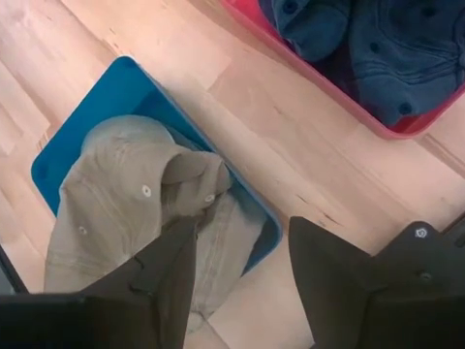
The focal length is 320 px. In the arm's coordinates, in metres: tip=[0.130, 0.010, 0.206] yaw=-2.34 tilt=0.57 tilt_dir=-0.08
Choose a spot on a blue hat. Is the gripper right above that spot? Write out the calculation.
Blue hat: pixel (413, 48)
Going straight down, the gripper lands at: (311, 210)
Offset right in the picture ≈ 0.089 m
Offset up in the picture ≈ 0.138 m
Picture right, in the arm's axes = (cos(yaw), sin(yaw)) = (cos(-2.34), sin(-2.34)) = (-0.696, -0.718)
Picture up, in the arm's axes = (-sin(yaw), cos(yaw)) = (0.718, -0.696)
Move = offset right × picture right + offset up × picture up = 0.089 × (-0.696, -0.718) + 0.138 × (0.718, -0.696) = (0.037, -0.160) m
New position = tip + move = (0.130, 0.010) + (0.037, -0.160) = (0.167, -0.150) m
Length of the move = √(0.037² + (-0.160)²) = 0.164 m
Lined up (within 0.02 m)? 0.164 ≥ 0.02, so no
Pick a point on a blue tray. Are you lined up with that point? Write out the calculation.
Blue tray: pixel (126, 93)
Going straight down, the gripper lands at: (311, 210)
Offset right in the picture ≈ -0.196 m
Offset up in the picture ≈ 0.132 m
Picture right, in the arm's axes = (cos(yaw), sin(yaw)) = (cos(-2.34), sin(-2.34)) = (-0.696, -0.718)
Picture up, in the arm's axes = (-sin(yaw), cos(yaw)) = (0.718, -0.696)
Move = offset right × picture right + offset up × picture up = -0.196 × (-0.696, -0.718) + 0.132 × (0.718, -0.696) = (0.231, 0.049) m
New position = tip + move = (0.130, 0.010) + (0.231, 0.049) = (0.361, 0.059) m
Length of the move = √(0.231² + 0.049²) = 0.236 m
Lined up (within 0.02 m)? 0.236 ≥ 0.02, so no
